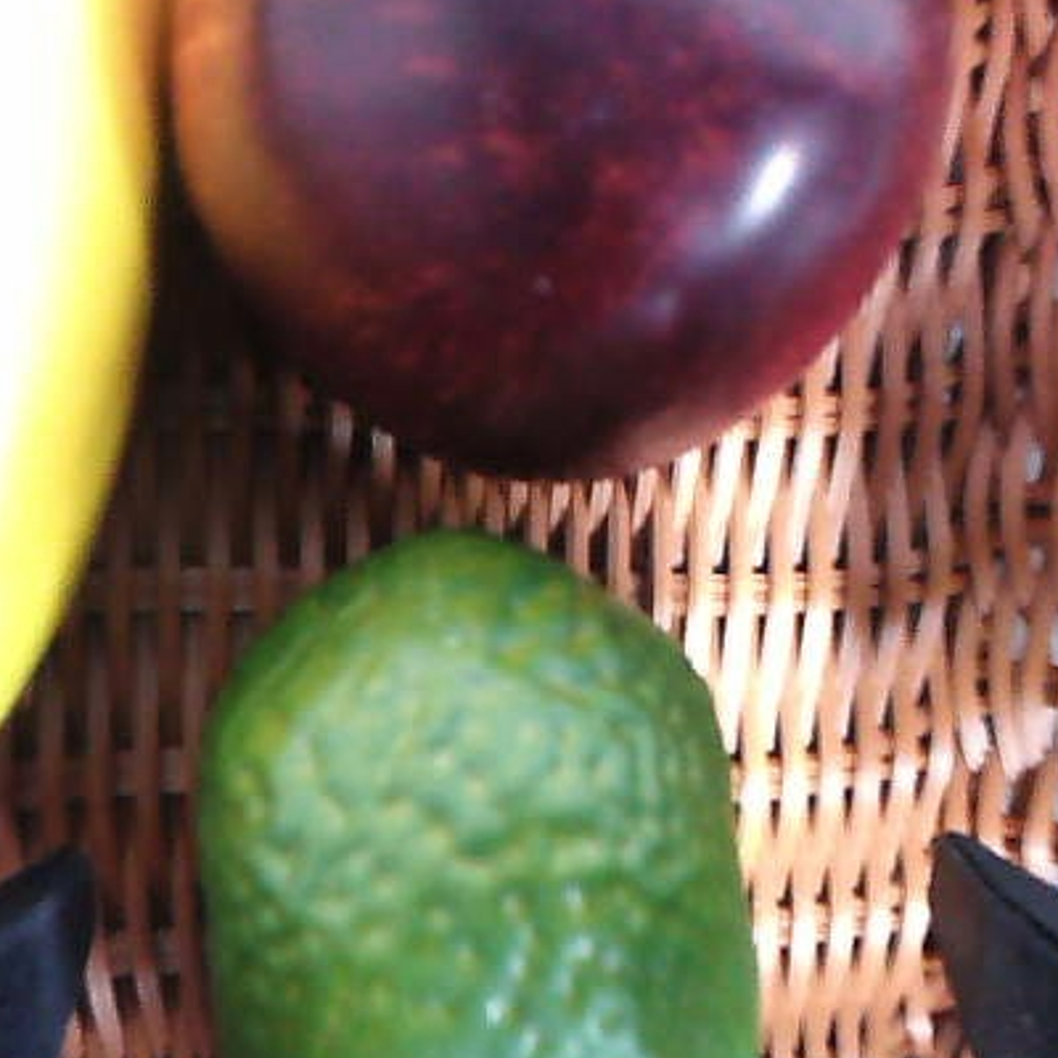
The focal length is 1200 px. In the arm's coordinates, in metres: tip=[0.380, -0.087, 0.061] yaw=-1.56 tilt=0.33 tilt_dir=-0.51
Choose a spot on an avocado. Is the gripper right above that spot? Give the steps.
Avocado: at (474, 747)
Going straight down, the gripper lands at: (527, 874)
Error right in the image ≈ -0.009 m
Error up in the image ≈ 0.018 m
Image right, in the arm's axes = (cos(yaw), sin(yaw)) = (cos(-1.56), sin(-1.56)) = (0.011, -1.000)
Image up, in the arm's axes = (-sin(yaw), cos(yaw)) = (1.000, 0.011)
Move = error right · image right + error up · image up = -0.009 · (0.011, -1.000) + 0.018 · (1.000, 0.011) = (0.018, 0.009) m
Goal = tip + move = (0.380, -0.087) + (0.018, 0.009) = (0.398, -0.078) m
Distance to move = √(0.018² + 0.009²) = 0.02012 m
Lined up (within 0.02 m)? 0.02012 ≥ 0.02, so no
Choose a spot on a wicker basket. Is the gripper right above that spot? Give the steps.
Wicker basket: at (1027, 480)
Going straight down, the gripper lands at: (527, 874)
Error right in the image ≈ 0.065 m
Error up in the image ≈ 0.039 m
Image right, in the arm's axes = (cos(yaw), sin(yaw)) = (cos(-1.56), sin(-1.56)) = (0.011, -1.000)
Image up, in the arm's axes = (-sin(yaw), cos(yaw)) = (1.000, 0.011)
Move = error right · image right + error up · image up = 0.065 · (0.011, -1.000) + 0.039 · (1.000, 0.011) = (0.040, -0.065) m
Goal = tip + move = (0.380, -0.087) + (0.040, -0.065) = (0.420, -0.152) m
Distance to move = √(0.040² + (-0.065)²) = 0.076 m
Lined up (within 0.02 m)? 0.076 ≥ 0.02, so no
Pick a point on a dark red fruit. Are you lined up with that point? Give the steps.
Dark red fruit: at (551, 189)
Going straight down, the gripper lands at: (527, 874)
Error right in the image ≈ -0.003 m
Error up in the image ≈ 0.060 m
Image right, in the arm's axes = (cos(yaw), sin(yaw)) = (cos(-1.56), sin(-1.56)) = (0.011, -1.000)
Image up, in the arm's axes = (-sin(yaw), cos(yaw)) = (1.000, 0.011)
Move = error right · image right + error up · image up = -0.003 · (0.011, -1.000) + 0.060 · (1.000, 0.011) = (0.060, 0.004) m
Goal = tip + move = (0.380, -0.087) + (0.060, 0.004) = (0.440, -0.083) m
Distance to move = √(0.060² + 0.004²) = 0.060 m
Lined up (within 0.02 m)? 0.060 ≥ 0.02, so no
